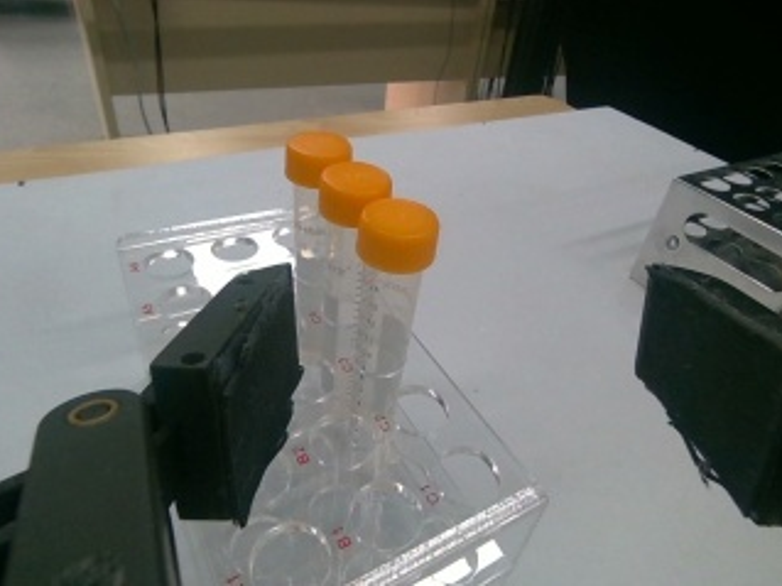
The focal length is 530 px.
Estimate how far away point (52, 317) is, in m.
0.26
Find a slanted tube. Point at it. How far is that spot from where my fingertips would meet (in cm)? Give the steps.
Where the fingertips would meet: pixel (460, 301), depth: about 11.2 cm
Slanted tube: pixel (398, 231), depth: about 13.3 cm
Forward = object depth - fingertip depth = 13.3 - 11.2 = 2.1 cm
Right of the fingertips: about -1.4 cm
Down from the fingertips: about -1.7 cm
Total distance = sqrt(forward^2 + right^2 + down^2) = sqrt(2.1^2 + (-1.4)^2 + (-1.7)^2) = 3.0 cm
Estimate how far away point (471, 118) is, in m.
0.61
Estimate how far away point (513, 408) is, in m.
0.25
